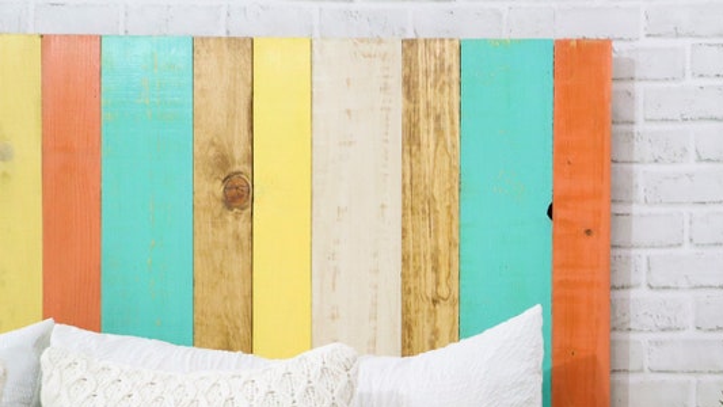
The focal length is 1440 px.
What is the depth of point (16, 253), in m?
2.363
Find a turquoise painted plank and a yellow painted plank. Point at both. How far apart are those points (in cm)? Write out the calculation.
Turquoise painted plank: at (505, 194), depth: about 237.1 cm
Yellow painted plank: at (282, 196), depth: about 237.2 cm
Offset in the image plane: about 36.8 cm
Depth offset = 237.2 - 237.1 = 0.1 cm
Straight-line distance = sqrt(offset in the image plane^2 + depth offset^2) = sqrt(36.8^2 + 0.1^2) = 36.8 cm
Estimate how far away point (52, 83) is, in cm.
235.8
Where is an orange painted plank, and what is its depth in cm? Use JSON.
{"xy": [583, 314], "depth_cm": 236.7}
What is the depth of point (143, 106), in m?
2.366
